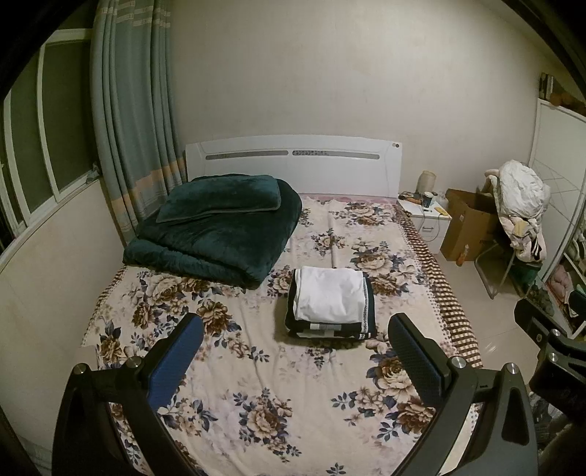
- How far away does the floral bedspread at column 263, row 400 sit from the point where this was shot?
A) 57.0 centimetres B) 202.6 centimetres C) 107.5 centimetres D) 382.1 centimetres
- A) 57.0 centimetres
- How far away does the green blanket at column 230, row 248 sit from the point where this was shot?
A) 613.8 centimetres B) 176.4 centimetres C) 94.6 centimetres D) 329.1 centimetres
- C) 94.6 centimetres
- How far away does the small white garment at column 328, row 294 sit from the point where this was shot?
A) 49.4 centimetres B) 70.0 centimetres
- B) 70.0 centimetres
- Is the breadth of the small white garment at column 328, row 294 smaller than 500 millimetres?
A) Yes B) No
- A) Yes
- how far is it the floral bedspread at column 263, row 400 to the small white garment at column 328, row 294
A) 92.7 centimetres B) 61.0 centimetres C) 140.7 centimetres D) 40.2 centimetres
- D) 40.2 centimetres
